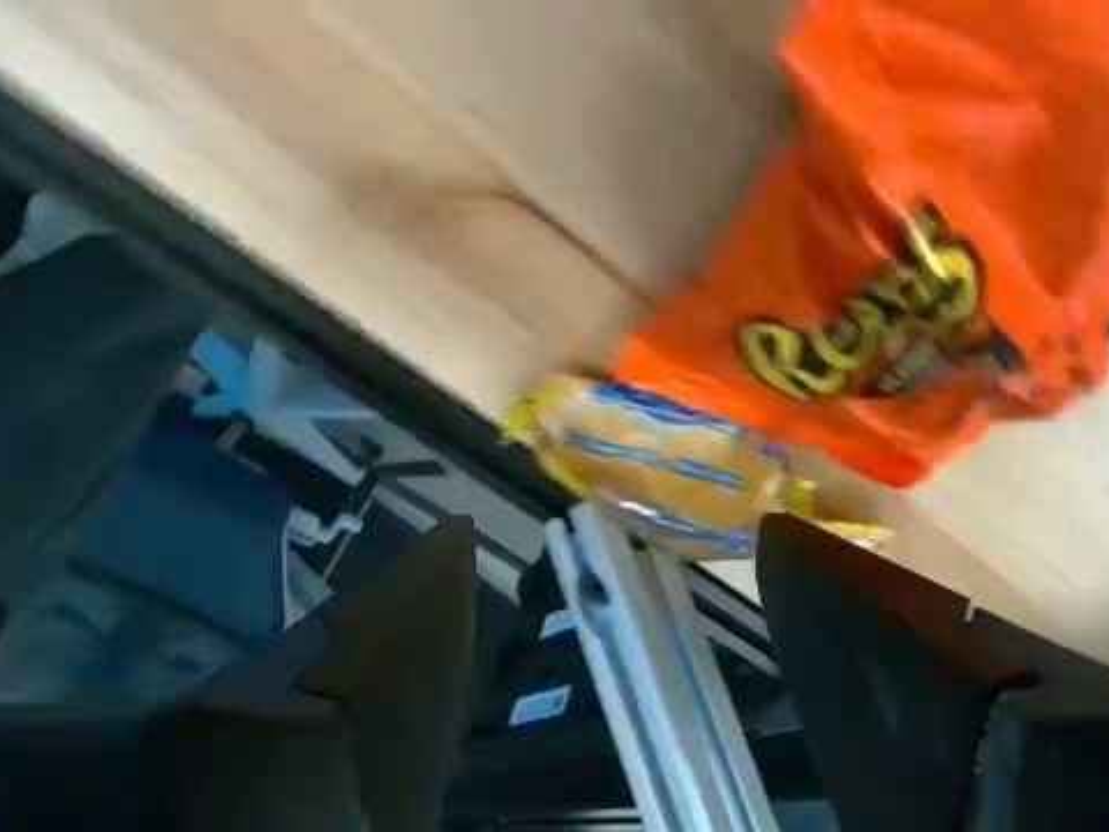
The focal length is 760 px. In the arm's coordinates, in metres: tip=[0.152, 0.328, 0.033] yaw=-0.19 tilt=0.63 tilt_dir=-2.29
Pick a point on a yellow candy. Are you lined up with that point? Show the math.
Yellow candy: at (673, 465)
Spot straight below the gripper: (685, 407)
Gap right in the image ≈ 0.000 m
Gap up in the image ≈ -0.014 m
Image right, in the arm's axes = (cos(yaw), sin(yaw)) = (cos(-0.19), sin(-0.19)) = (0.982, -0.189)
Image up, in the arm's axes = (-sin(yaw), cos(yaw)) = (0.189, 0.982)
Move = gap right × image right + gap up × image up = 0.000 × (0.982, -0.189) + (-0.014) × (0.189, 0.982) = (-0.003, -0.014) m
Goal = tip + move = (0.152, 0.328) + (-0.003, -0.014) = (0.149, 0.314) m
Length of the move = √((-0.003)² + (-0.014)²) = 0.014 m
Lined up (within 0.02 m)? 0.014 < 0.02, so yes
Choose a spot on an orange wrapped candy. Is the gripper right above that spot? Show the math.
Orange wrapped candy: at (962, 257)
Spot straight below the gripper: (685, 407)
Gap right in the image ≈ 0.026 m
Gap up in the image ≈ 0.046 m
Image right, in the arm's axes = (cos(yaw), sin(yaw)) = (cos(-0.19), sin(-0.19)) = (0.982, -0.189)
Image up, in the arm's axes = (-sin(yaw), cos(yaw)) = (0.189, 0.982)
Move = gap right × image right + gap up × image up = 0.026 × (0.982, -0.189) + 0.046 × (0.189, 0.982) = (0.034, 0.040) m
Goal = tip + move = (0.152, 0.328) + (0.034, 0.040) = (0.186, 0.368) m
Length of the move = √(0.034² + 0.040²) = 0.052 m
Lined up (within 0.02 m)? 0.052 ≥ 0.02, so no
